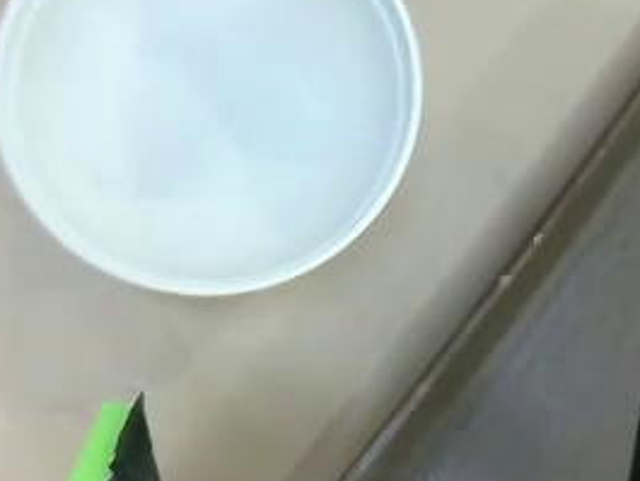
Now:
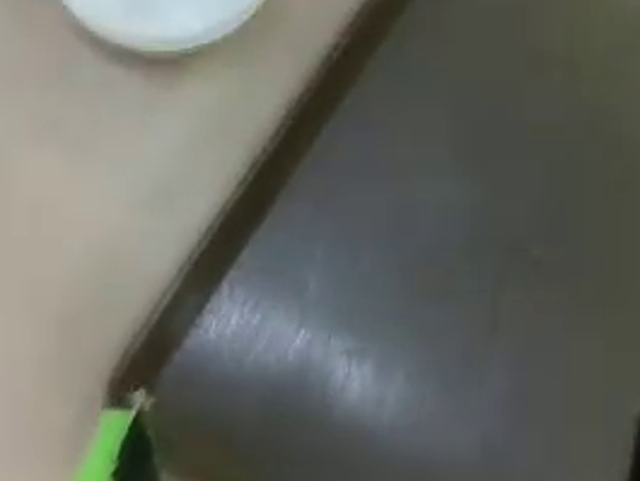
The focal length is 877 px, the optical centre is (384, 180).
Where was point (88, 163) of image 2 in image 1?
[66, 433]
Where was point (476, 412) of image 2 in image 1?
out of view
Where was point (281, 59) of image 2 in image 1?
[392, 283]
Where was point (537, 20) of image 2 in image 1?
out of view
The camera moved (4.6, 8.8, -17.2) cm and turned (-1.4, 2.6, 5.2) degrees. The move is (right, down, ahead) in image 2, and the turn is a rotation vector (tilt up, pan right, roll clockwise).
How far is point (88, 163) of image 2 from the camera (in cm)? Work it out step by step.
In image 1: (66, 433)
Lens distortion: too large to triangulate
Depth ≈ 41.6 cm
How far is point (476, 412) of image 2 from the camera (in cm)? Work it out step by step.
In image 1: out of view, so can't triangulate
Depth ≈ 43.5 cm
